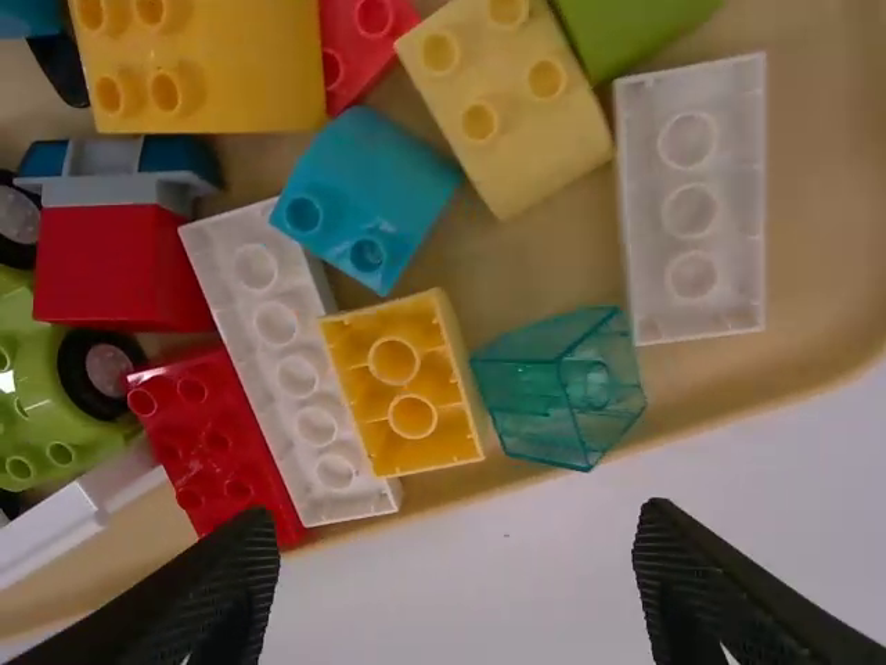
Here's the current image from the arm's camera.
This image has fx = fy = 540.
From the jaws, the wooden tray located at 548,262 is off to the right as seen in the photo.
The horizontal direction the yellow block located at 173,65 must move in the image to reach the wooden tray located at 548,262 is right.
Measured against the yellow-orange block located at 398,353, the wooden tray located at 548,262 falls to the right in the image.
the on-screen vertical direction for getting the yellow block located at 173,65 to the yellow-orange block located at 398,353 is down
